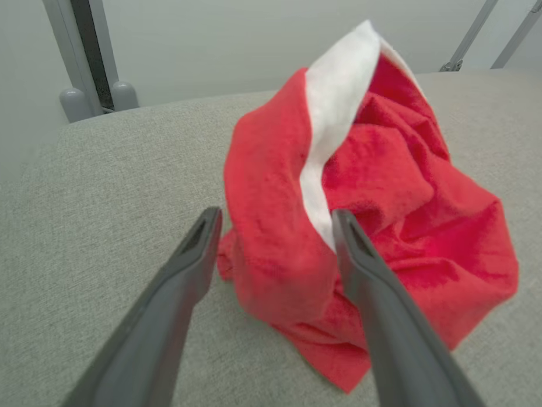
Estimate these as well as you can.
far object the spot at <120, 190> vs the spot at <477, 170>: The spot at <477, 170>
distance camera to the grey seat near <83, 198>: 20.6 centimeters
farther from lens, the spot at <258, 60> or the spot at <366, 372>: The spot at <258, 60>
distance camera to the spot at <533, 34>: 78.2 centimeters
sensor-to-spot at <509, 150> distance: 31.0 centimeters
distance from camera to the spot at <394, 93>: 13.2 centimeters
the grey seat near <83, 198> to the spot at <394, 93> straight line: 21.2 centimeters
